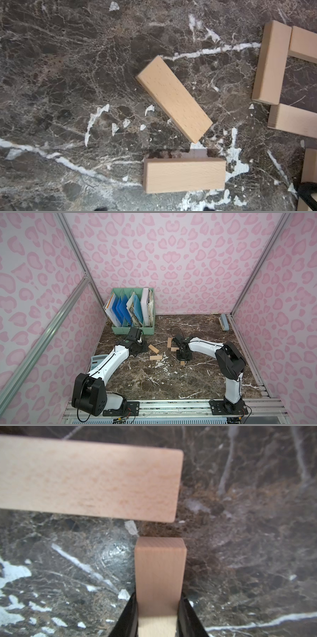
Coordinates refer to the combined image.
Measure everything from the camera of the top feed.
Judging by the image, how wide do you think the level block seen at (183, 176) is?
approx. 0.033 meters

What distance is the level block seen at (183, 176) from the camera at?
approx. 0.212 meters

